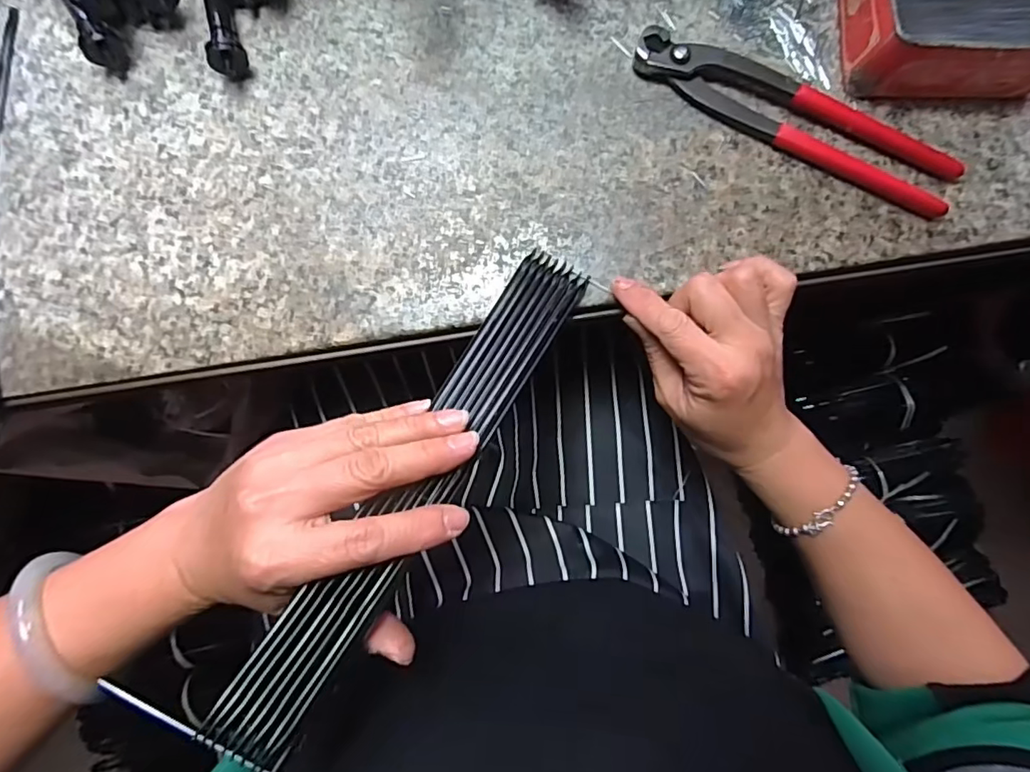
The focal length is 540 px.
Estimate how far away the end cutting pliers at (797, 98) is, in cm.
31.0
